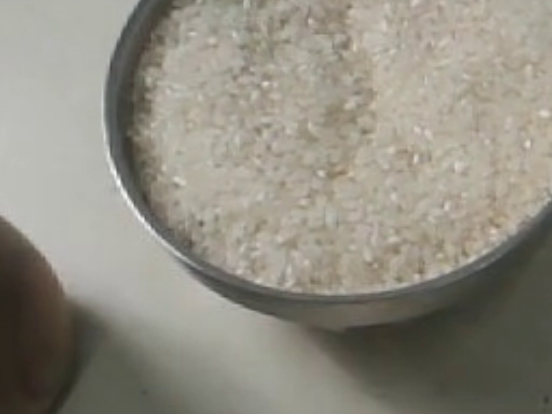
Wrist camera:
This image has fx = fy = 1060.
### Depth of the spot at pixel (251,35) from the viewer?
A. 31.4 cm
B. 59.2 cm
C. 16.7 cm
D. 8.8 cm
A.

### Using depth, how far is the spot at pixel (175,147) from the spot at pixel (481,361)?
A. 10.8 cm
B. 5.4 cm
A.

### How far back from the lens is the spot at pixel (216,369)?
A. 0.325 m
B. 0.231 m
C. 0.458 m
A.

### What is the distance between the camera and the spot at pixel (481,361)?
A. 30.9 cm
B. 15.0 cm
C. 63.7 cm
A.

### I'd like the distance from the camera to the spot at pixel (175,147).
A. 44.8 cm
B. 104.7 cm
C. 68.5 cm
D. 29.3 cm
D.

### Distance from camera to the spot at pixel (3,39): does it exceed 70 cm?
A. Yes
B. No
B.

